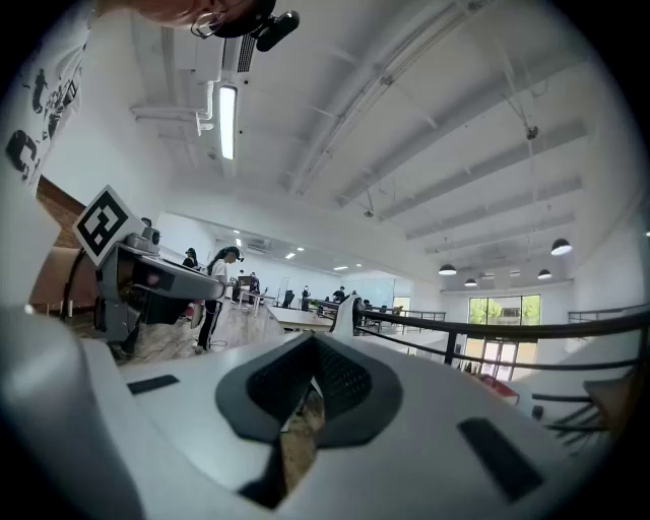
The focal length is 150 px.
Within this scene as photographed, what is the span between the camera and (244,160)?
2801mm

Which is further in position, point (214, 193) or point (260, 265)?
point (260, 265)

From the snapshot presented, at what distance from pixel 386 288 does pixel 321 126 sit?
5.518 metres

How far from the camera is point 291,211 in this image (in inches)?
144.27

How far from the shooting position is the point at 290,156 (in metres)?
2.682

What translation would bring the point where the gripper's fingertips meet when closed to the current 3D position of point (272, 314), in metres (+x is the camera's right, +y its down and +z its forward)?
(-0.621, 0.707, 1.839)

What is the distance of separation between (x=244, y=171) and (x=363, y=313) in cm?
378.2

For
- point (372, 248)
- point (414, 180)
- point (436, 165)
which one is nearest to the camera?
point (436, 165)

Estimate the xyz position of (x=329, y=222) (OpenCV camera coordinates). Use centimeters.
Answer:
(27.2, -94.0, 402.2)

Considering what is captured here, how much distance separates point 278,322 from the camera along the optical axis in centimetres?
163.3

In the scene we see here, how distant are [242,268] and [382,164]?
18.352 feet

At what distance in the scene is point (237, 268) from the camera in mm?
5432

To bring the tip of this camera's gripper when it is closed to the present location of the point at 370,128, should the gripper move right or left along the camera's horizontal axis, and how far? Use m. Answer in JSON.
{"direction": "right", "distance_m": 0.831}

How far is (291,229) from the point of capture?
3588 millimetres

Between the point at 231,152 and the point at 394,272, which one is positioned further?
the point at 394,272

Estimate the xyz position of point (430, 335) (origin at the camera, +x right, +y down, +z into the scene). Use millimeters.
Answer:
(4219, 2963, 4715)

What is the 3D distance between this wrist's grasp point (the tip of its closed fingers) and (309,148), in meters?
3.084

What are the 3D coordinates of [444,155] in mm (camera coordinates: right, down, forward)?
(2363, -1934, 2089)

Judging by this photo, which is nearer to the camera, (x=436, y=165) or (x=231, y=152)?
(x=231, y=152)

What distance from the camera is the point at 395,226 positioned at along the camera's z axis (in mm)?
4913

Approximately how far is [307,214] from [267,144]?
1.857m

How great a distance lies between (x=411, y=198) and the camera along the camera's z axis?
11.485 ft

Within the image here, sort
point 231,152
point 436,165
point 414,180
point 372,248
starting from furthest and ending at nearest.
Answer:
point 372,248
point 414,180
point 436,165
point 231,152

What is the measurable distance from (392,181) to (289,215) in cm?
255.3

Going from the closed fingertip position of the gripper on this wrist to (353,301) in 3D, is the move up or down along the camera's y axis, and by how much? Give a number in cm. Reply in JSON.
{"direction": "down", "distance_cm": 38.3}

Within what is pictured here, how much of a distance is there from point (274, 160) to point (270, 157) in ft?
0.348

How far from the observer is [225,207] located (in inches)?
120.92
